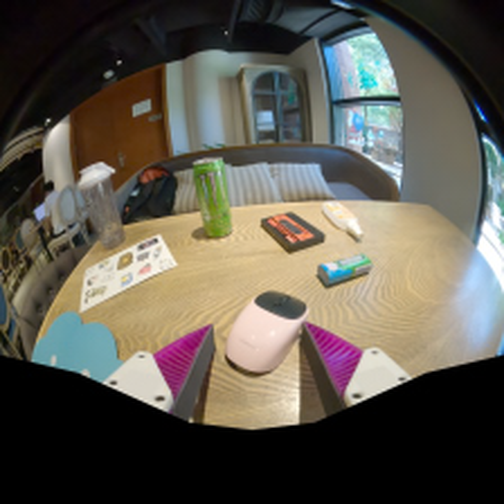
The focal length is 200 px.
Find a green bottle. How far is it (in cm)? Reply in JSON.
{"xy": [210, 183], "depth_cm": 32.9}
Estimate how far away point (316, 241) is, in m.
0.342
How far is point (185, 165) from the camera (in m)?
1.323
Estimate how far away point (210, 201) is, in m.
0.349
